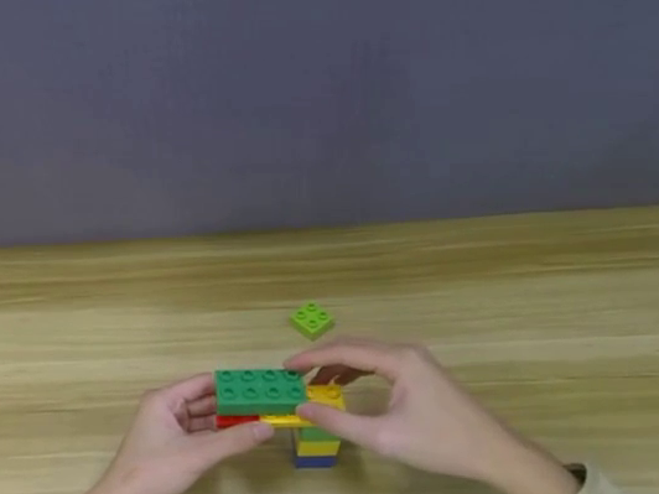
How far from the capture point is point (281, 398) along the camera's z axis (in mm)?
417

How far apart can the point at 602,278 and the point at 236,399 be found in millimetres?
472

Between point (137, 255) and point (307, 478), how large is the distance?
0.332m

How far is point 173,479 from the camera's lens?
0.380 metres

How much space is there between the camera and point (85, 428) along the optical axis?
52.6 centimetres

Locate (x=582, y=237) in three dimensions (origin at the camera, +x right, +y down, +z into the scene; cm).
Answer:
(27.1, -1.2, 75.1)

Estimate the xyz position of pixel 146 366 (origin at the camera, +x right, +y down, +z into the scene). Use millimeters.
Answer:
(-185, 139, 575)

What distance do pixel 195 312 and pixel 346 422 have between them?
0.275m

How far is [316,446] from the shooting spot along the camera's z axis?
48.6 cm

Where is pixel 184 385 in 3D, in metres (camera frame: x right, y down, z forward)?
(-0.108, 0.118, 0.430)

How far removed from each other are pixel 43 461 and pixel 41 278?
244 millimetres

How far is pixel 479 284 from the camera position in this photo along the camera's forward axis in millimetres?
689

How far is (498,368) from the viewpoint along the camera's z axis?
620 millimetres

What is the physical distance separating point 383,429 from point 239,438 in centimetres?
9.9

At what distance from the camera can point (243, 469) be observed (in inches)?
20.40

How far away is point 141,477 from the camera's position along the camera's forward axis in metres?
0.374

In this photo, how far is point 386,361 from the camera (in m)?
0.411
